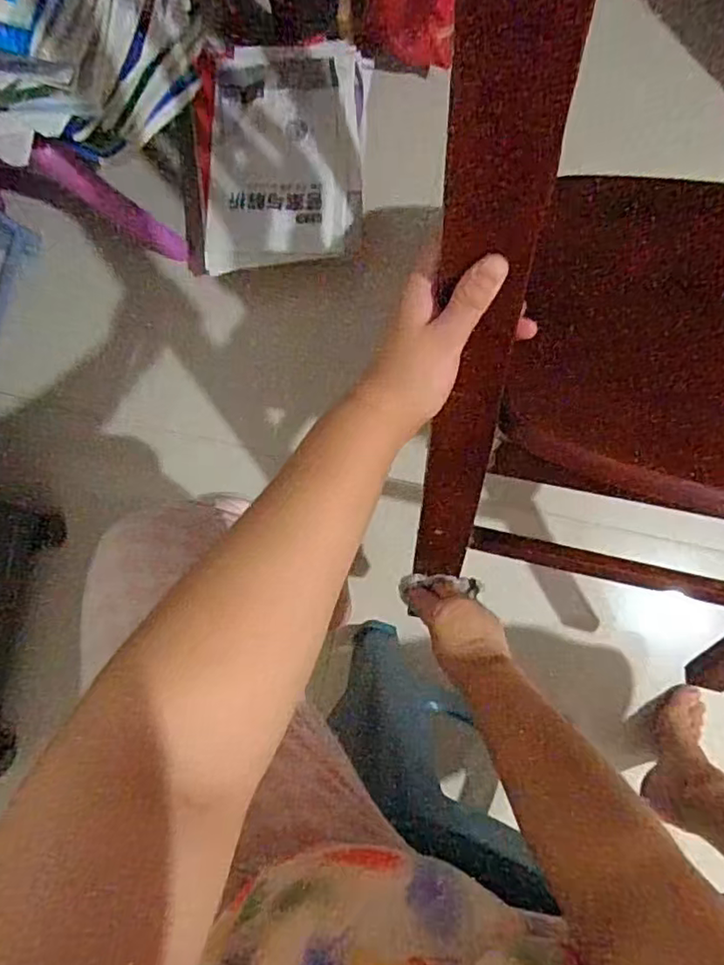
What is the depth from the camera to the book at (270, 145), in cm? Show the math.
Opposite edges: (280, 47), (280, 265)
Real size across the line of sight ≈ 32.3 cm
Size in the image = 265 - 47 = 218 px
Focal length ≈ 600 px
Distance = focal length · real size / size in the image = 600 · 32.3 / 218 = 88.9 cm
